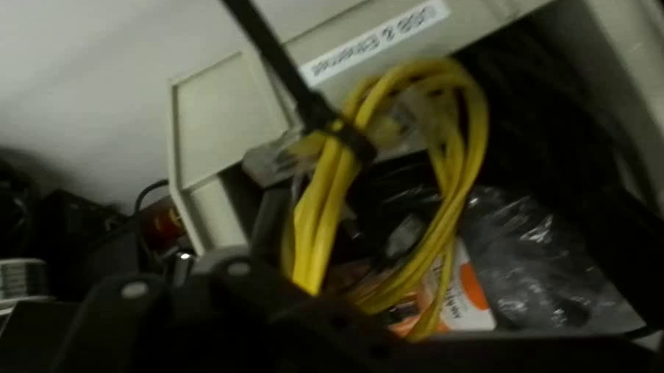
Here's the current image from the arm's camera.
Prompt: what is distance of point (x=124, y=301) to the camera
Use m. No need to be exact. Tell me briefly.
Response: About 0.10 m from the camera.

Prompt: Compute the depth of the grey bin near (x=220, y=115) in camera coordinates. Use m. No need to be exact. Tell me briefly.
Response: Its depth is about 0.26 m.

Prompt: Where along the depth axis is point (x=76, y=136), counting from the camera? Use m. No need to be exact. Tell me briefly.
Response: Estimated at 0.33 m.

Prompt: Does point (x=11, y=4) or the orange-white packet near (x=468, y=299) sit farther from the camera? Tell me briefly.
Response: That would be the orange-white packet near (x=468, y=299).

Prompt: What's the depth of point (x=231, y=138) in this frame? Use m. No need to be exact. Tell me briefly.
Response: It's roughly 0.26 m from the lens.

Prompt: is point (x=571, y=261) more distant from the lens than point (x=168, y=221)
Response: No

